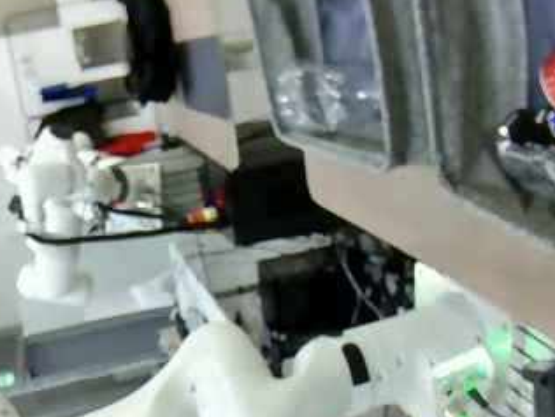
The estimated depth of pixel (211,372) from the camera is 0.76 m.
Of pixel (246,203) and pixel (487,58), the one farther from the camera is pixel (246,203).
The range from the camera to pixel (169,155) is 2.29 m.
